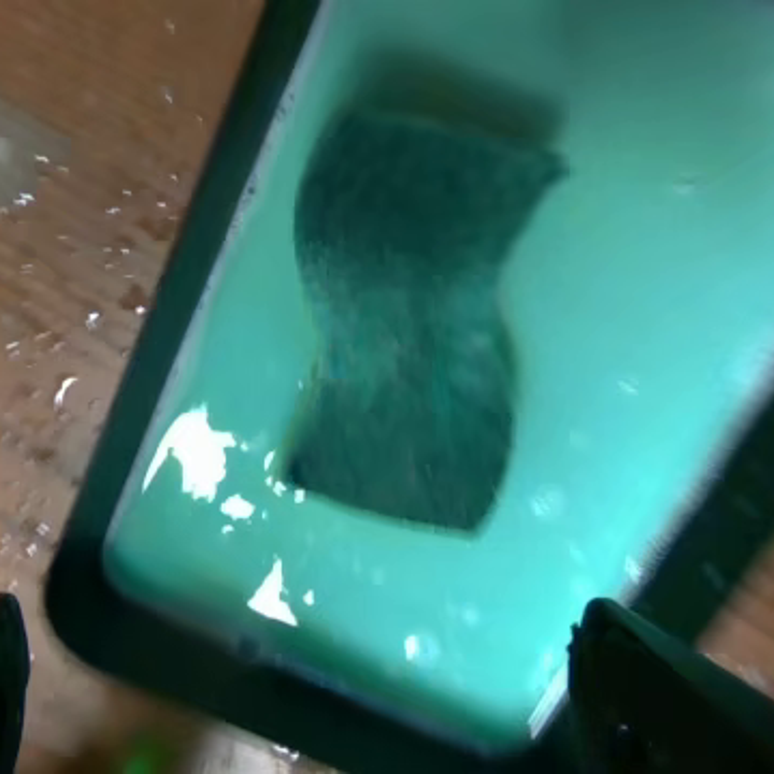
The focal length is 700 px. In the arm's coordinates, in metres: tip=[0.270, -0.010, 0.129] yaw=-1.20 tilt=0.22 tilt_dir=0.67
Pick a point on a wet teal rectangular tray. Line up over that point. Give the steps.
Wet teal rectangular tray: at (317, 620)
Where the gripper would land: (321, 405)
Offset right in the picture ≈ -0.001 m
Offset up in the picture ≈ -0.088 m
Picture right, in the arm's axes = (cos(yaw), sin(yaw)) = (cos(-1.20), sin(-1.20)) = (0.362, -0.932)
Picture up, in the arm's axes = (-sin(yaw), cos(yaw)) = (0.932, 0.362)
Move = offset right × picture right + offset up × picture up = -0.001 × (0.362, -0.932) + (-0.088) × (0.932, 0.362) = (-0.082, -0.031) m
New position = tip + move = (0.270, -0.010) + (-0.082, -0.031) = (0.188, -0.041) m
Distance to move = √((-0.082)² + (-0.031)²) = 0.088 m
Lined up to begin with (within 0.02 m)? 0.088 ≥ 0.02, so no
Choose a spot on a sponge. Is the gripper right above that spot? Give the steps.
Sponge: at (420, 185)
Where the gripper would land: (321, 405)
Offset right in the picture ≈ 0.027 m
Offset up in the picture ≈ 0.064 m
Picture right, in the arm's axes = (cos(yaw), sin(yaw)) = (cos(-1.20), sin(-1.20)) = (0.362, -0.932)
Picture up, in the arm's axes = (-sin(yaw), cos(yaw)) = (0.932, 0.362)
Move = offset right × picture right + offset up × picture up = 0.027 × (0.362, -0.932) + 0.064 × (0.932, 0.362) = (0.069, -0.002) m
New position = tip + move = (0.270, -0.010) + (0.069, -0.002) = (0.339, -0.012) m
Distance to move = √(0.069² + (-0.002)²) = 0.069 m
Lined up (within 0.02 m)? 0.069 ≥ 0.02, so no
